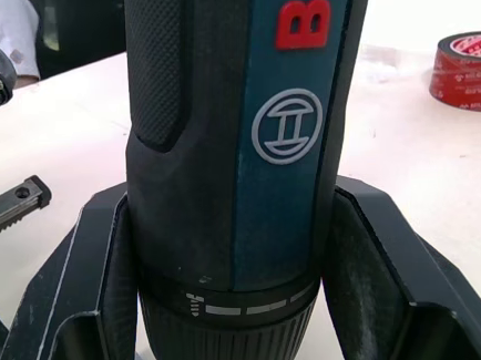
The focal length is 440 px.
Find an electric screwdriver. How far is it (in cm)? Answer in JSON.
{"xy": [245, 6], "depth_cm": 5.7}
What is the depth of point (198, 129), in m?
0.063
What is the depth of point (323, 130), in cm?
6.6
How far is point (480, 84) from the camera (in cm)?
36.2
